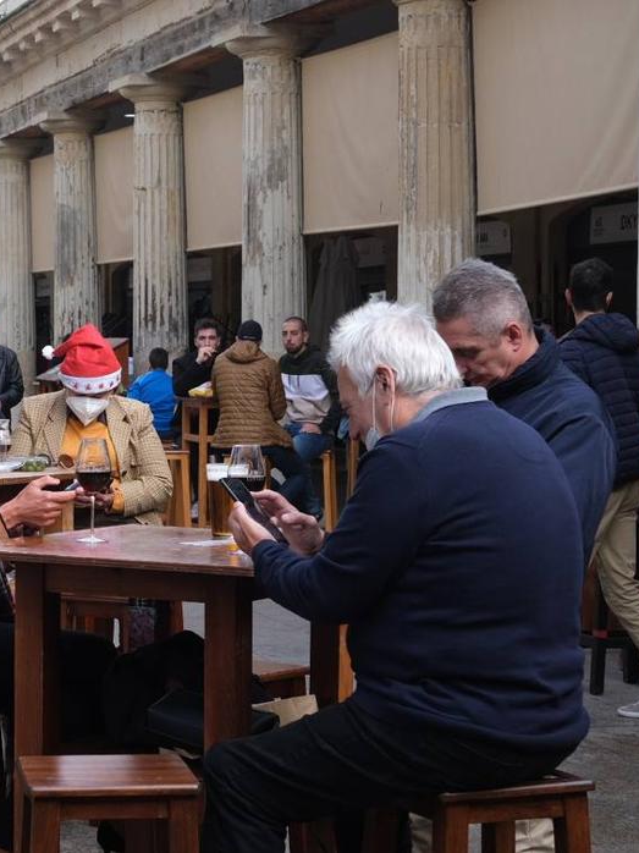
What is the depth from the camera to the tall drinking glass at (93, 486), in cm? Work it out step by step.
Edges: (93, 436), (93, 544)
Real span across the view ≈ 28.8 cm
Span in pixels = 544 - 436 = 108 px
Focal length ≈ 1740 px
Depth = focal length · real span / span in pixels = 1740 · 28.8 / 108 = 464.0 cm
